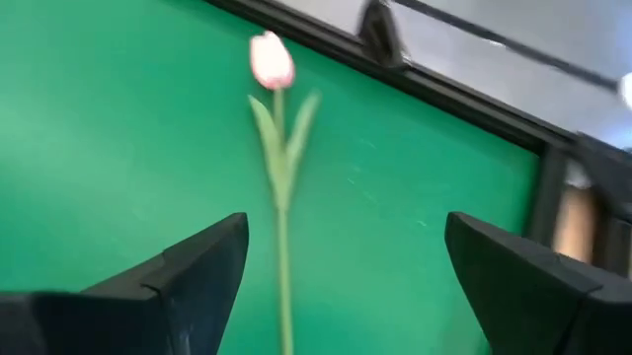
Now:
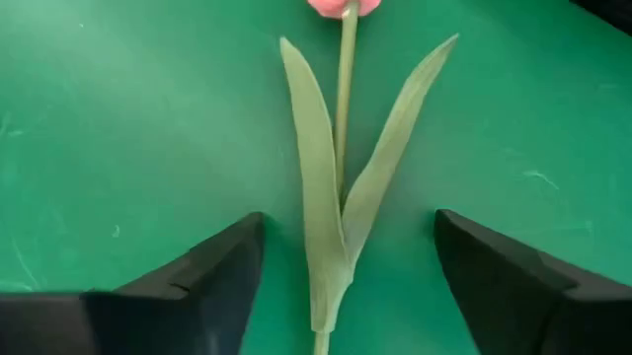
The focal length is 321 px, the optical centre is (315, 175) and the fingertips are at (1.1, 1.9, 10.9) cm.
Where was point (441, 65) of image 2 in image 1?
[317, 105]
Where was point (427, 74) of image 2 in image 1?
[311, 108]
